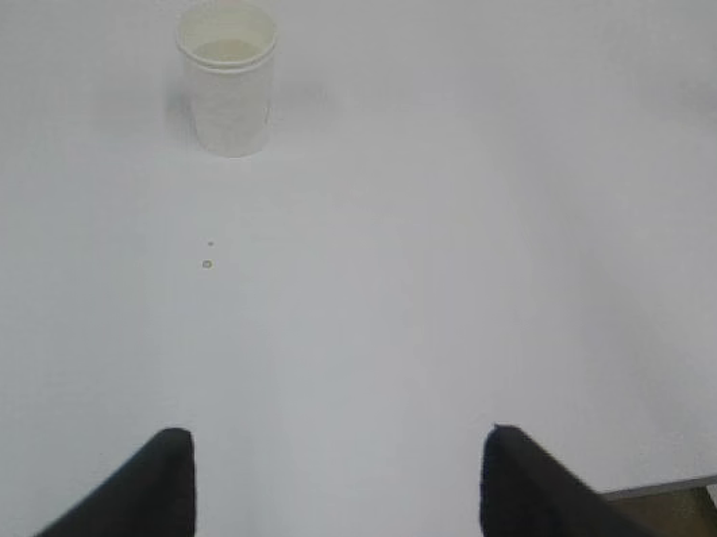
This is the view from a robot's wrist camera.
How far must the end effector travel sideways and vertically to aim directly at the cup? Round it. Left by 7 centimeters, up by 6 centimeters.
Give the along-axis distance from the fingertip plane to the cup. Round it. Approx. 35 centimeters.
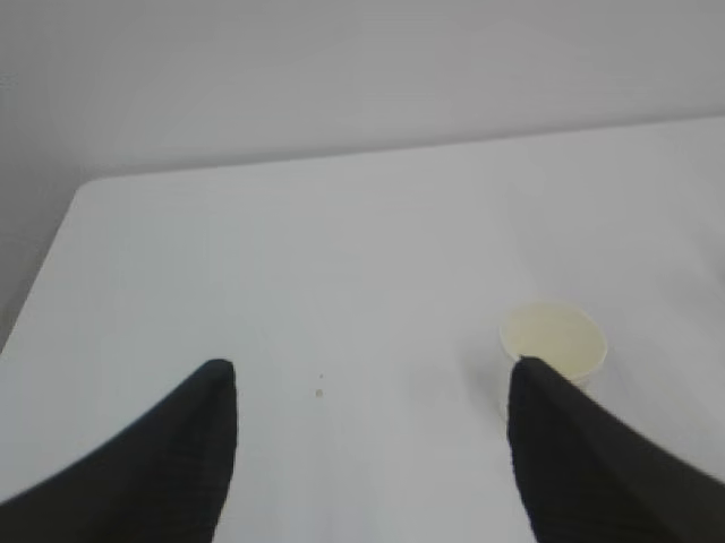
Give the along-axis distance from the fingertip plane to the cup. Round it. Approx. 28 centimeters.
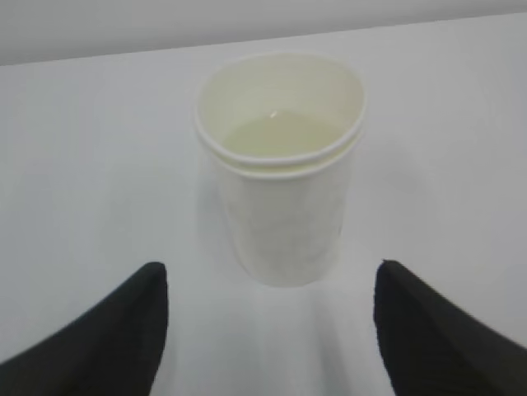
Give the along-axis distance from the fingertip plane to the paper cup. Round it. Approx. 3 centimeters.
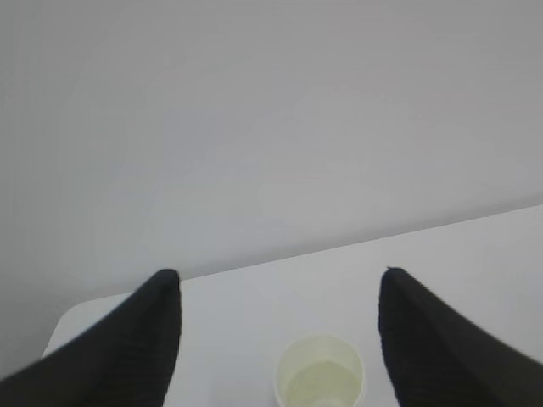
Give the along-axis distance from the fingertip plane to the paper cup. Round it. Approx. 17 centimeters.
